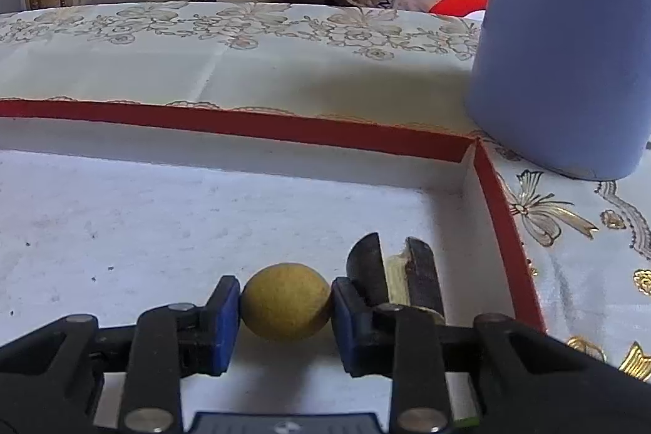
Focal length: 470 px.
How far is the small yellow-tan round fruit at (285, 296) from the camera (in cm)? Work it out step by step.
Physical span ≈ 2.3 cm
Endpoints: (285, 262), (285, 341)
Span in the image = 341 − 262 = 79 px
Distance = focal length × physical span / span in the image = 470 × 2.3 / 79 = 13.7 cm
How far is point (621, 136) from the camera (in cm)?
24.4
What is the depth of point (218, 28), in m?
0.446
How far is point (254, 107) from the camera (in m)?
0.316
